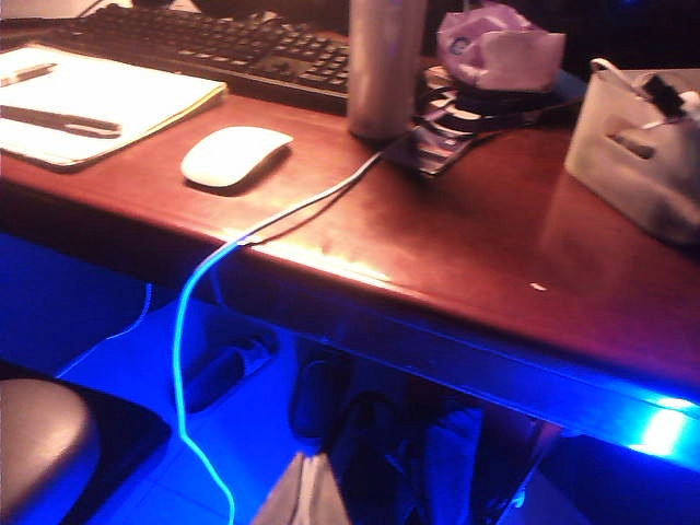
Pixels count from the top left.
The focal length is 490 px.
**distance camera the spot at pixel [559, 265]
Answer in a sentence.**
The estimated depth of the spot at pixel [559, 265] from the camera is 34.1 centimetres.

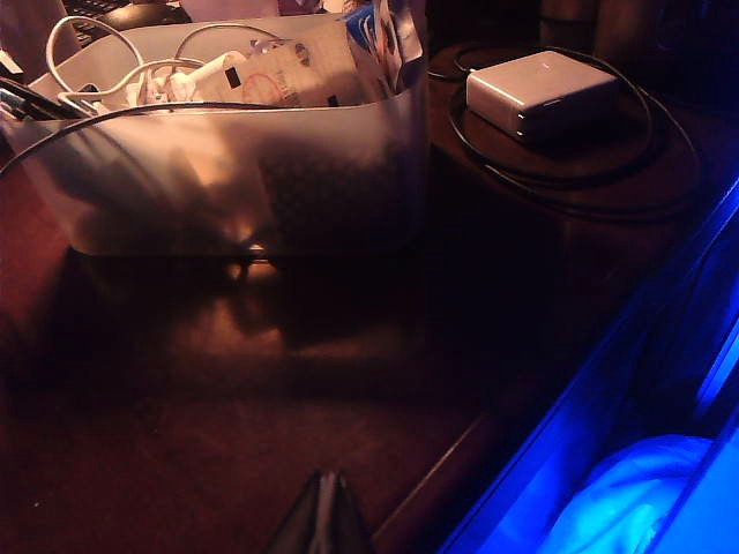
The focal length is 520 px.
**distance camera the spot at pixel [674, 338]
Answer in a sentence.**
The estimated depth of the spot at pixel [674, 338] from the camera is 93.1 centimetres.

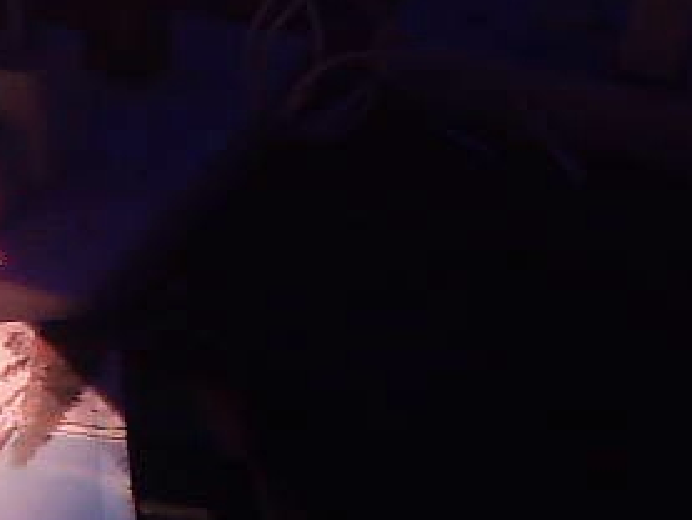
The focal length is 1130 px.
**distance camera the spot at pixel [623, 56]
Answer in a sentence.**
The estimated depth of the spot at pixel [623, 56] from the camera is 51.9 centimetres.

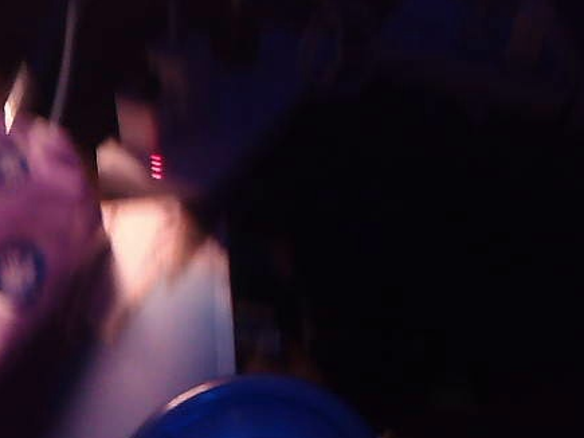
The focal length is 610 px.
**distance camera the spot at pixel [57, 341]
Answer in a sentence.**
The estimated depth of the spot at pixel [57, 341] from the camera is 28.5 centimetres.

